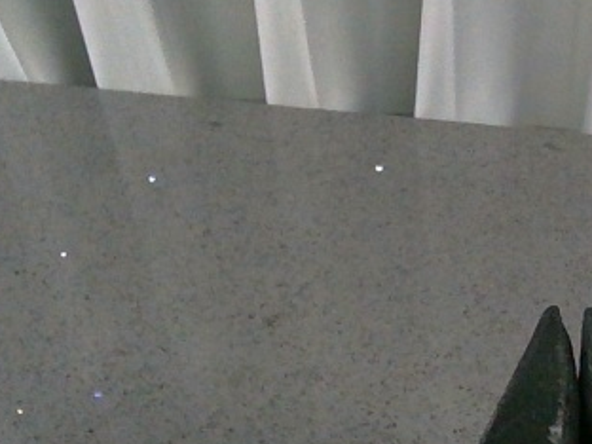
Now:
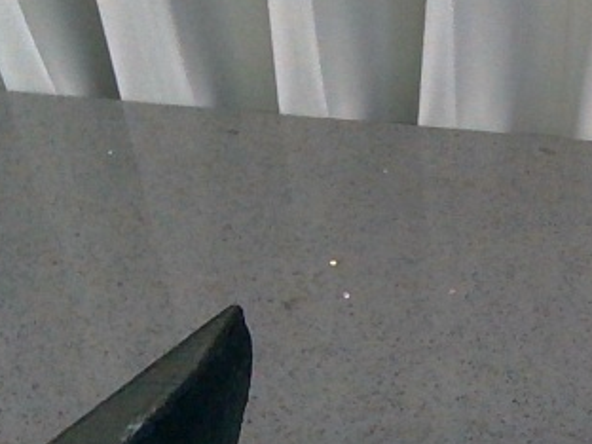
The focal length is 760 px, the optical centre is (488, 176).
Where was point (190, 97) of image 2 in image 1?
[170, 86]
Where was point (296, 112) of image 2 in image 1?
[284, 103]
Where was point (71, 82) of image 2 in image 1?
[43, 68]
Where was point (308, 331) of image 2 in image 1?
[291, 352]
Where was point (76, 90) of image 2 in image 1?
[49, 77]
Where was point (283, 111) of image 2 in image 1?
[270, 100]
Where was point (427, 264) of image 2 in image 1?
[423, 275]
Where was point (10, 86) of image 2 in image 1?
out of view
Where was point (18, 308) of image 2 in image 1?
out of view
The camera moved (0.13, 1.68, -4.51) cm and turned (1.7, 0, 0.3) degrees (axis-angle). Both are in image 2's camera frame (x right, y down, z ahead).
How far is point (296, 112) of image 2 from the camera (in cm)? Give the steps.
Same point in image 1: (284, 103)
Lens distortion: small
Corrected for the turn = (284, 103) rotated by (-1.7, 0, -0.3) degrees = (284, 127)
Disparity in y = 127 - 112 = 15 px
Pixels from centre = 127 - 176 = -49 px
Depth = (focal length * move down - pixels from centre * move ahead) / disparity = (760 * 1.68 - (-49) * (-4.51)) / 15 = (1276.8 - 220.99) / 15 = 1055.81 / 15 = 70.4 cm
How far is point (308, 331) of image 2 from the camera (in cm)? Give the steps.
Same point in image 1: (291, 352)
Lens distortion: small
Corrected for the turn = (291, 352) rotated by (-1.7, 0, -0.3) degrees = (291, 377)
Disparity in y = 377 - 331 = 46 px
Pixels from centre = 377 - 176 = 201 px
Depth = (focal length * move down - pixels from centre * move ahead) / disparity = (760 * 1.68 - 201 * (-4.51)) / 46 = (1276.8 - (-906.51)) / 46 = 2183.31 / 46 = 47.5 cm
